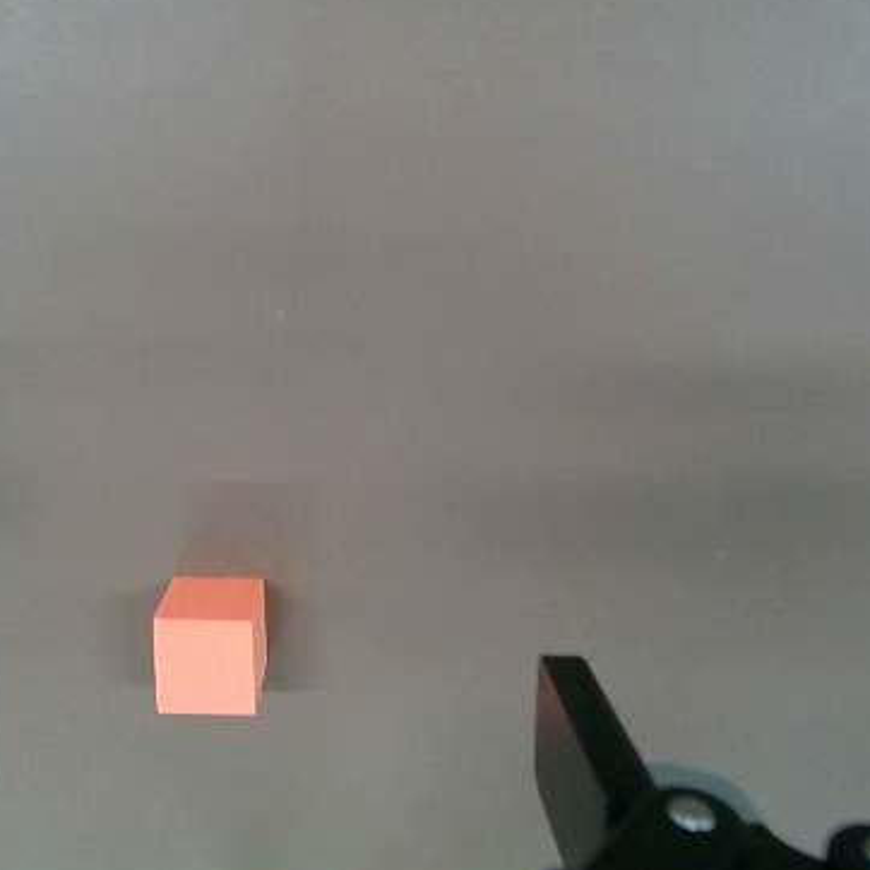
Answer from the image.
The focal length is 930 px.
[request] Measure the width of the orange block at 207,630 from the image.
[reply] 6.7 cm
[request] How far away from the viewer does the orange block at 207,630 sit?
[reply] 55.5 cm
